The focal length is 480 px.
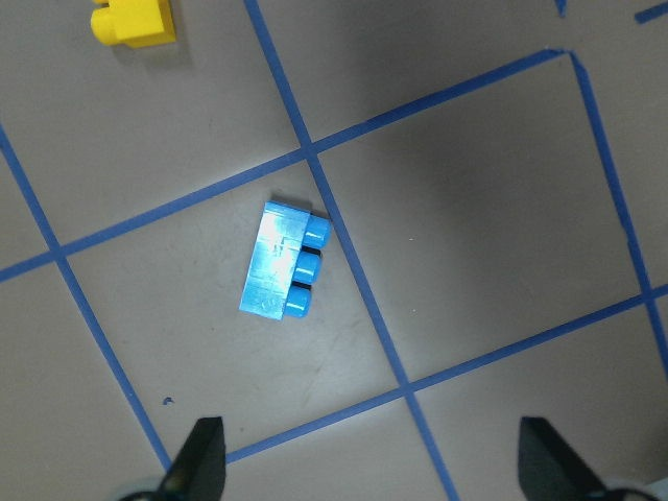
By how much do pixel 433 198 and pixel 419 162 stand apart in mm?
35

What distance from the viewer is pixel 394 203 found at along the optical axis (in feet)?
1.399

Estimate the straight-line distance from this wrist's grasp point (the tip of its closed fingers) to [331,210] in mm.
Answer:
283

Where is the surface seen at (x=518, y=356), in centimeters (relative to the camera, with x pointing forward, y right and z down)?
(45.4, 17.0, 9.7)

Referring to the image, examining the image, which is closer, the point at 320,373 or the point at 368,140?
the point at 368,140

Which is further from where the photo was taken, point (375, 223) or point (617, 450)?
point (617, 450)

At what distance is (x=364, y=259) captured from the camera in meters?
0.435

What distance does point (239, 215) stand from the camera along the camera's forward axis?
0.426 m

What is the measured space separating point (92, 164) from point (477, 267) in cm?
34.9

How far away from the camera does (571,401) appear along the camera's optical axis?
46.2cm

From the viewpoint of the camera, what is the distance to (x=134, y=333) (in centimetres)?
44.1

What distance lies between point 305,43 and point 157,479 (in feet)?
1.394

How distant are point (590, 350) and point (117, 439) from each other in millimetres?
454

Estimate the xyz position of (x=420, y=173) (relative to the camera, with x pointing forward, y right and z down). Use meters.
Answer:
(0.422, 0.073, -0.069)

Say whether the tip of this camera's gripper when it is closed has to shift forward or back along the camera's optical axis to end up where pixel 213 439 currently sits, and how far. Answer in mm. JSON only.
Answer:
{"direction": "back", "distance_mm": 27}

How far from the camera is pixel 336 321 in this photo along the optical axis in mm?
444

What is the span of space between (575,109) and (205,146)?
0.320 meters

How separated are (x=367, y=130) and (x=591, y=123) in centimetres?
19.4

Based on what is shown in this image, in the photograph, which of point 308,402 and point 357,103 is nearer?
point 357,103

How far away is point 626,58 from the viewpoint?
16.13 inches

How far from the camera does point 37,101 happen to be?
15.93 inches

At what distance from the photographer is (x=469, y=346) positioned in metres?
0.450

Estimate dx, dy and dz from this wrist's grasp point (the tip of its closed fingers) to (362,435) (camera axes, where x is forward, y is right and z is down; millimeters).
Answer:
(304, 12, 118)

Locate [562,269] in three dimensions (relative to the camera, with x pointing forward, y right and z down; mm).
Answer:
(440, 205, 16)

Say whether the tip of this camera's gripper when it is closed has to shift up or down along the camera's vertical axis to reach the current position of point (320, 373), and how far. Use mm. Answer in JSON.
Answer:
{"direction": "down", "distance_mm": 55}
